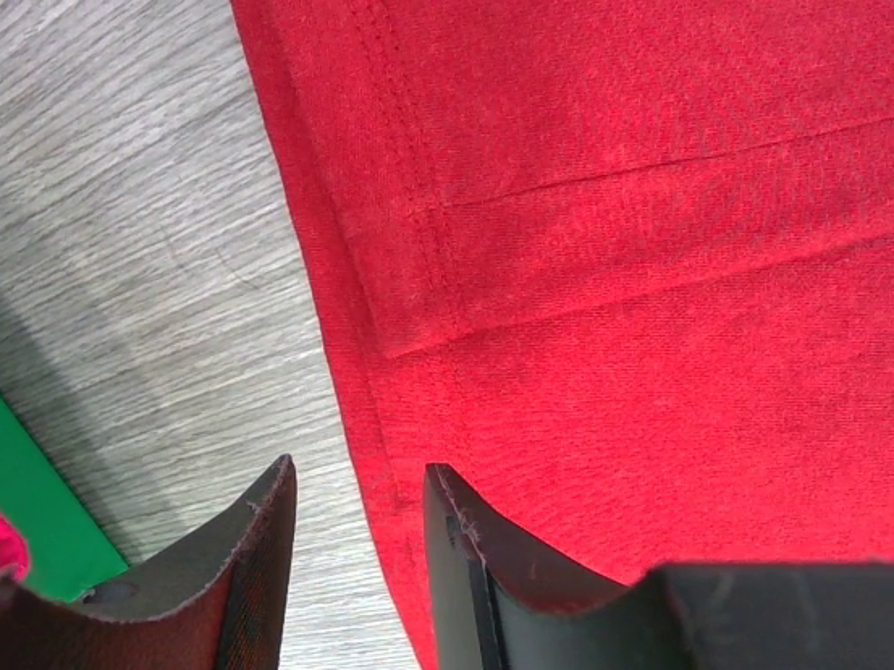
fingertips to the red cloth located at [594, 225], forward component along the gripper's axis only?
1.6in
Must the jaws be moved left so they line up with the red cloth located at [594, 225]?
nope
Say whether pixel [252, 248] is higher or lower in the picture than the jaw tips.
higher
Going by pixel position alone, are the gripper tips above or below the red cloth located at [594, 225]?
below
